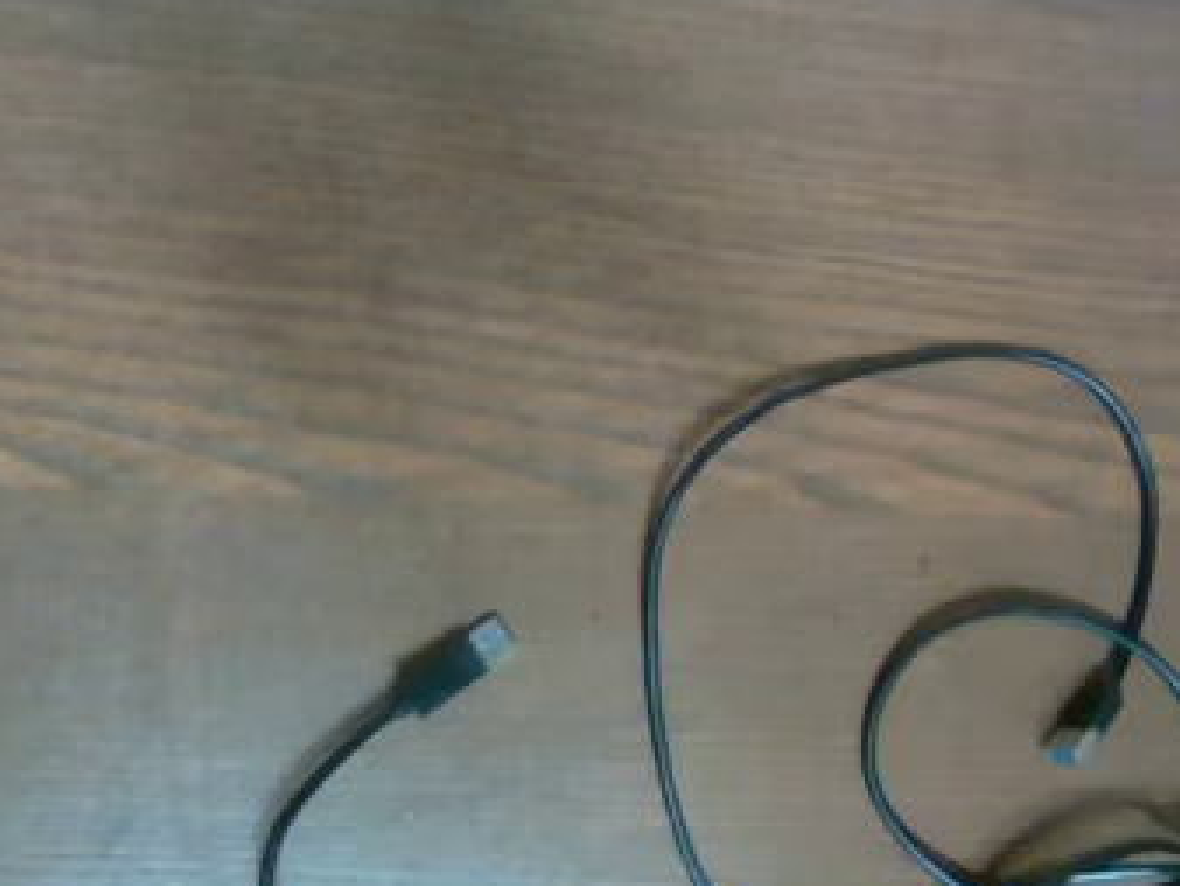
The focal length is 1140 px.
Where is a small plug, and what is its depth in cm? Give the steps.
Pixel: (456, 660)
Opposite edges: (401, 698), (504, 625)
Span in the image = √((504 − 401)² + (698 − 625)²) = 126 px
Real span ≈ 4.1 cm
Distance = focal length × real span / span in the image = 1140 × 4.1 / 126 = 37.1 cm
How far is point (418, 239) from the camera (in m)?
0.382
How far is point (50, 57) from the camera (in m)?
0.370
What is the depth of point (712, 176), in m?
0.398
